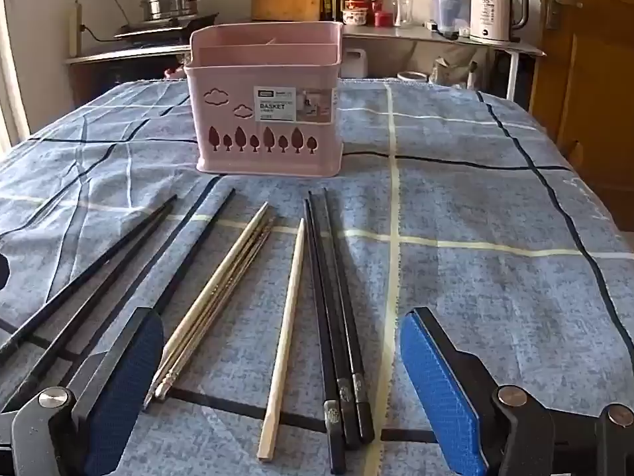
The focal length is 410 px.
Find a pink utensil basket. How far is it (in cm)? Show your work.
Pixel: (261, 81)
Edge pixels: (190, 98), (336, 99)
Span in pixels = sqrt((336 - 190)^2 + (99 - 98)^2) = 146 px
Real span: about 13.9 cm
Distance from the camera = focal length * real span / span in pixels = 410 * 13.9 / 146 = 39.0 cm
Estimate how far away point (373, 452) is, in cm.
15.8
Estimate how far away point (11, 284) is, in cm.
26.3
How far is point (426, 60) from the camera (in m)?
1.60
